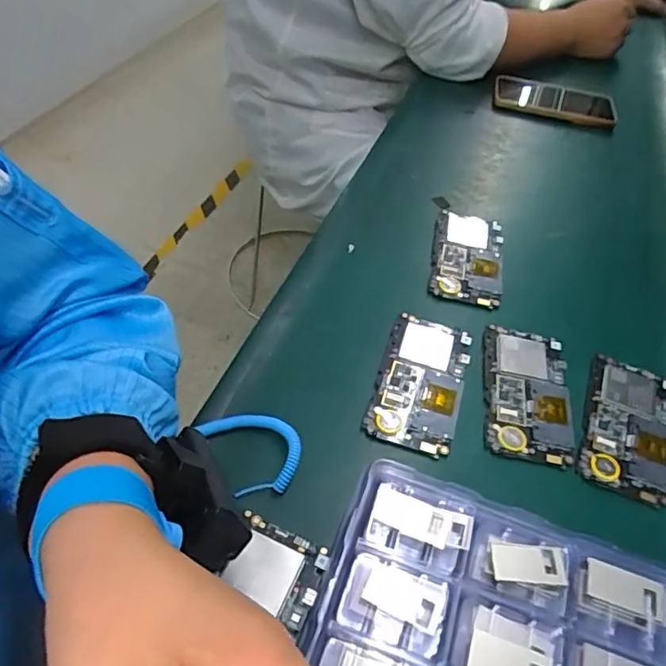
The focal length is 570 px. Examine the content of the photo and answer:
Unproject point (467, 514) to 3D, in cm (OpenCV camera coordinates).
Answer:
(8.3, 11.2, 35.3)

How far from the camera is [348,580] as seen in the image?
326 mm

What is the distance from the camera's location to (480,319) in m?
0.51

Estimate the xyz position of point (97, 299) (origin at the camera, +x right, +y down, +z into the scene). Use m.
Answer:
(-0.131, -0.019, 0.318)

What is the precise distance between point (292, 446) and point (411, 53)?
0.63 metres

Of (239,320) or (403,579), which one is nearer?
(403,579)

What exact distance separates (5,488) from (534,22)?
0.98 metres

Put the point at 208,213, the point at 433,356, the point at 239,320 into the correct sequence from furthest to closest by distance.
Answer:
the point at 208,213
the point at 239,320
the point at 433,356

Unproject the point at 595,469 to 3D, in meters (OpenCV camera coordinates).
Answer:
(0.193, 0.100, 0.420)

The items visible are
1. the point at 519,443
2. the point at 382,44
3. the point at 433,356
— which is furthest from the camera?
the point at 382,44

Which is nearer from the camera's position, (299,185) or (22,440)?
(22,440)

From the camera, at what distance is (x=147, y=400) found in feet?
0.94

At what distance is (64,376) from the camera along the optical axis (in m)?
0.26

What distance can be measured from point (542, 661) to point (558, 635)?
1.9 centimetres

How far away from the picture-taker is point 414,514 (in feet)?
1.14

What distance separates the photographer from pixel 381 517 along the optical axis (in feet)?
1.13

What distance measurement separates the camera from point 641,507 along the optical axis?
40.7 centimetres

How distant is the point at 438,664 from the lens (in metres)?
0.29

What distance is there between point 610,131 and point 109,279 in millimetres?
722

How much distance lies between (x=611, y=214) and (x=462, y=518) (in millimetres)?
429

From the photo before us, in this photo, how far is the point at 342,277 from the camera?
537 mm

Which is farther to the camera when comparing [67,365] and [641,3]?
[641,3]

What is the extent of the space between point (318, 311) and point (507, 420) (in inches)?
7.11
